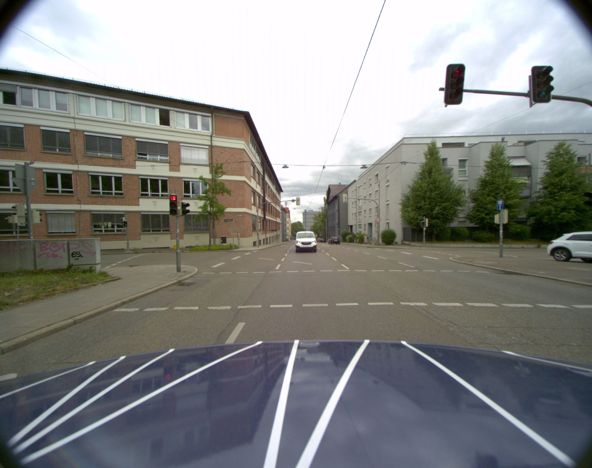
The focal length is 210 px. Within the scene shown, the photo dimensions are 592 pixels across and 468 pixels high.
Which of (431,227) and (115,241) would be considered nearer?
(115,241)

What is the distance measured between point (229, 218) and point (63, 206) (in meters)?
14.4

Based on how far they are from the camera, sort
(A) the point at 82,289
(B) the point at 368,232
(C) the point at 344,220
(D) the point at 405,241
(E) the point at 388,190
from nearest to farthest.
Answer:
(A) the point at 82,289, (D) the point at 405,241, (E) the point at 388,190, (B) the point at 368,232, (C) the point at 344,220

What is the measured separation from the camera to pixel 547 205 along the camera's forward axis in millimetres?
22213

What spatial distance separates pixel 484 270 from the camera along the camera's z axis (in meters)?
9.42

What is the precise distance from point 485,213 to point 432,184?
20.9 feet

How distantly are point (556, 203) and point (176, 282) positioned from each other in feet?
112

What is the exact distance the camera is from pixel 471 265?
10.4 meters

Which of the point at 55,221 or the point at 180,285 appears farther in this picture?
the point at 55,221

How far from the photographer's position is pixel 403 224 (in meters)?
26.6

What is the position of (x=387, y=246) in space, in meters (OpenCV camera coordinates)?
(10.95, 1.19, 25.08)

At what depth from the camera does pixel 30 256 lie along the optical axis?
7260 millimetres

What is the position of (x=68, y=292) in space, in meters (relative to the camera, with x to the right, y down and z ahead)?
(-6.42, 1.57, 5.84)

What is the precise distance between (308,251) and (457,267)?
1157cm

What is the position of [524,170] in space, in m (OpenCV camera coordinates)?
(29.27, -8.48, 26.72)

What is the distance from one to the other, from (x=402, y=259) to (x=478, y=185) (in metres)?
18.3

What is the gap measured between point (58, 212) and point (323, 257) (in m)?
24.2

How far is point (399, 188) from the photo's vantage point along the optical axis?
27.2 meters

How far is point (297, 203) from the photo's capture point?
25156mm

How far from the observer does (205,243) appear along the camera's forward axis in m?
23.2

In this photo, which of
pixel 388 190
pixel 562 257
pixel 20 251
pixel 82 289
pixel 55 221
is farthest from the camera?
pixel 388 190

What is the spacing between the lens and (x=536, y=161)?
1028 inches

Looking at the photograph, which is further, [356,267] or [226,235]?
[226,235]
